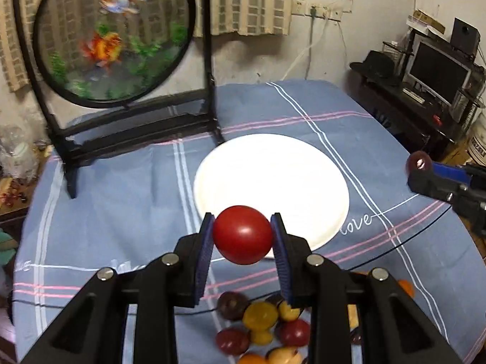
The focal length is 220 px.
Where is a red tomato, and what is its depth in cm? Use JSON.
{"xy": [242, 234], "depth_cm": 10.1}
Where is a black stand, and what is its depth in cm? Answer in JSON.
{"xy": [113, 32], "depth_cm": 27.0}
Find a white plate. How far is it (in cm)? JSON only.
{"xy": [306, 164], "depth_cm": 41.3}
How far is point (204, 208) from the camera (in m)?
0.322
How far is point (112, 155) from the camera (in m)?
0.431
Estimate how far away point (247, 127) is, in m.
0.495
